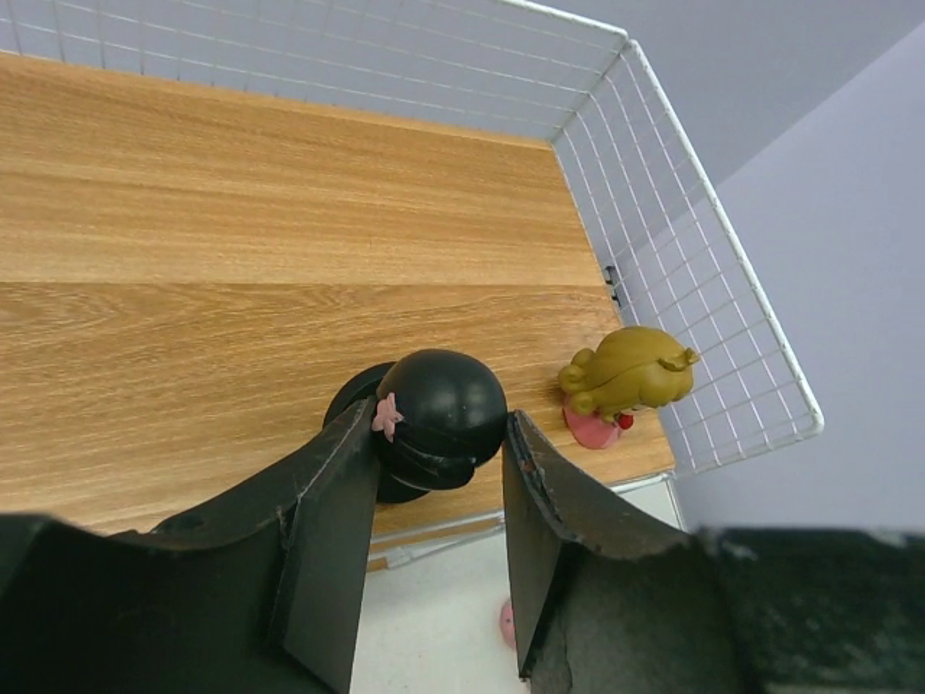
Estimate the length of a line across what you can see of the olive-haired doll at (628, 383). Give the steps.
True span ≈ 2.9 cm
Opposite edges: (601, 342), (644, 407)
Span in the image = √((644 - 601)² + (407 - 342)²) = 78 px
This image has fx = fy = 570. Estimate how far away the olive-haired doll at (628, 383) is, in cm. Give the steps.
Distance = focal length · true span / span in the image = 570 · 2.9 / 78 = 21.2 cm
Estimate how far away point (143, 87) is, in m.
0.218
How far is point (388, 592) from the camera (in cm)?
58.0
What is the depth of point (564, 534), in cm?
6.9
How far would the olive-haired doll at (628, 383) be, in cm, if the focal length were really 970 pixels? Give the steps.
Distance = focal length · true span / span in the image = 970 · 2.9 / 78 = 36.1 cm
